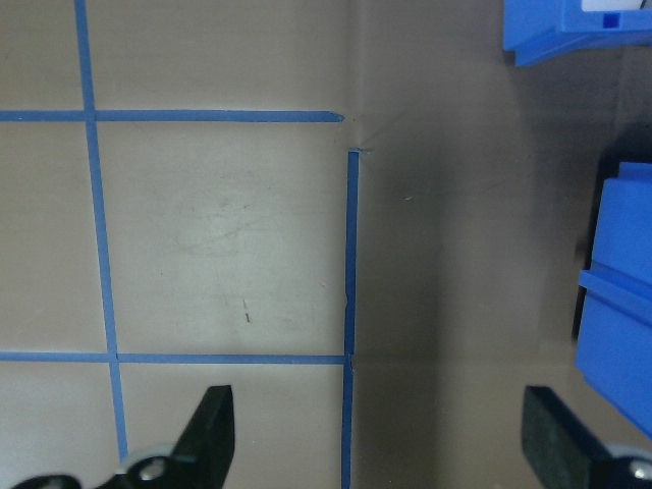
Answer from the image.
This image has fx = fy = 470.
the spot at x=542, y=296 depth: 46.2 centimeters.
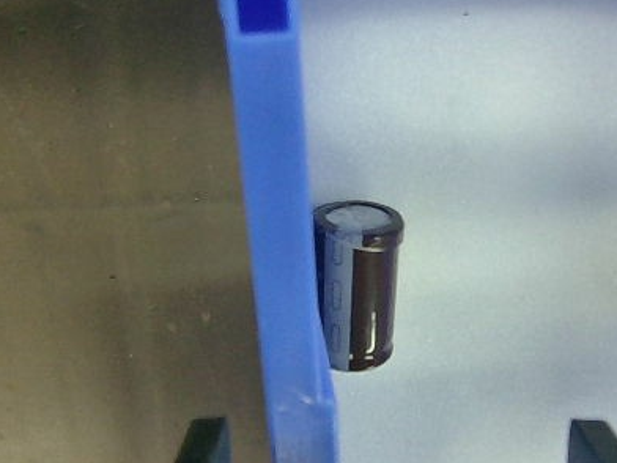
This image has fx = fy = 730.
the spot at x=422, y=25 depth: 24.6 centimeters.
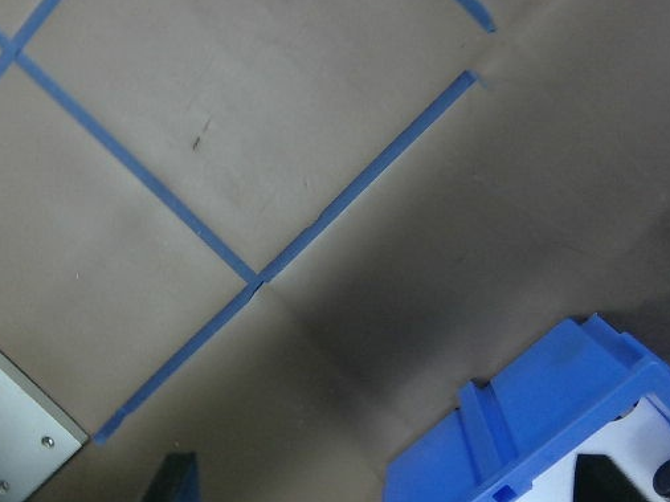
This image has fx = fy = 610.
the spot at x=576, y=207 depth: 41.7 centimeters.
